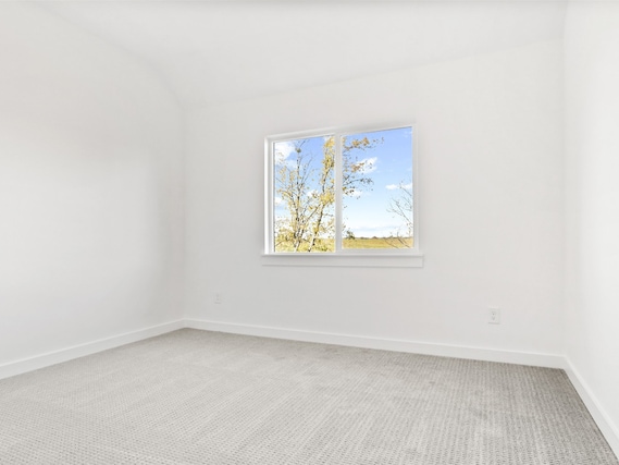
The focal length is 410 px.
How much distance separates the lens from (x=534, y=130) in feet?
9.86

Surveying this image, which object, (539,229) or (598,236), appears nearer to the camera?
(598,236)

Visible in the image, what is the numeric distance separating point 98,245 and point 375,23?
277 centimetres

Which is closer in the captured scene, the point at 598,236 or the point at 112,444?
the point at 112,444

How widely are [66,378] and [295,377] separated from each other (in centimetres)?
146

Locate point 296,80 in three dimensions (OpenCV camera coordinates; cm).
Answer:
(-12, -136, 371)

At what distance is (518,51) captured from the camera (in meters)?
3.06

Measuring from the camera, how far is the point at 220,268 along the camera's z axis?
163 inches

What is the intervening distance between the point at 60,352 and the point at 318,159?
2627mm

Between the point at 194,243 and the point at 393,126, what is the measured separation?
2.28m

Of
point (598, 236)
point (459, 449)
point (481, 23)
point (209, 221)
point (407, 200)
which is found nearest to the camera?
point (459, 449)

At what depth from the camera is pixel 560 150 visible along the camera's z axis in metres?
2.95

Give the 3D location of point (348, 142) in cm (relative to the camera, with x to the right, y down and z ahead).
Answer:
(35, -81, 372)

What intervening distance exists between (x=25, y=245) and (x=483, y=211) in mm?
3274

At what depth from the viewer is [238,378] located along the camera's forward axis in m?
2.63

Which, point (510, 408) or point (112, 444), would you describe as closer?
point (112, 444)

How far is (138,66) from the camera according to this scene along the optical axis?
3782 mm

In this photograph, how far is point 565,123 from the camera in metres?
2.90

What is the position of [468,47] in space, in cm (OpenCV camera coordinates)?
(118, -138, 313)

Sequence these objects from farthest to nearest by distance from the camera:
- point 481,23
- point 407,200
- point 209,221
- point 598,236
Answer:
point 209,221
point 407,200
point 481,23
point 598,236

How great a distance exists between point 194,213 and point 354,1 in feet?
8.18

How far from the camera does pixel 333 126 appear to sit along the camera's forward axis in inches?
146

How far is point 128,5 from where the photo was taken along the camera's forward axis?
9.81 feet
